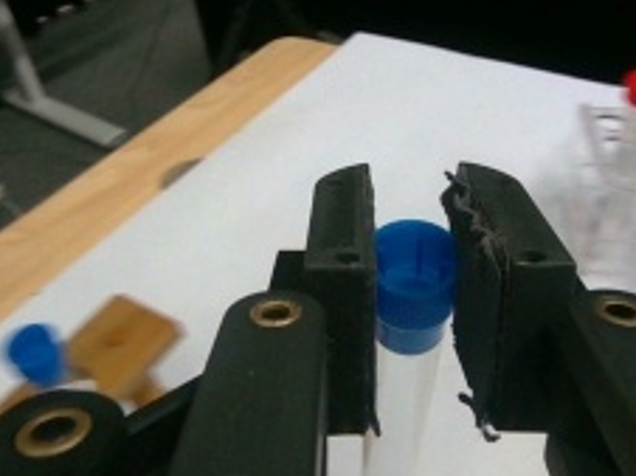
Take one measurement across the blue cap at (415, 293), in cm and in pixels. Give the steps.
Physical size ≈ 2.1 cm
Opposite edges: (415, 221), (415, 353)
Apparent size = 353 − 221 = 132 px
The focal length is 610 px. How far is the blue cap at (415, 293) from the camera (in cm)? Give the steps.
Depth = focal length × physical size / apparent size = 610 × 2.1 / 132 = 9.7 cm
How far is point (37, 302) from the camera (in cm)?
37.0
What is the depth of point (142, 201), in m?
0.47
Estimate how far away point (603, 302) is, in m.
0.07
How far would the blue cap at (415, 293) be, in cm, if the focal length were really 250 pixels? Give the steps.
Depth = focal length × physical size / apparent size = 250 × 2.1 / 132 = 4.0 cm
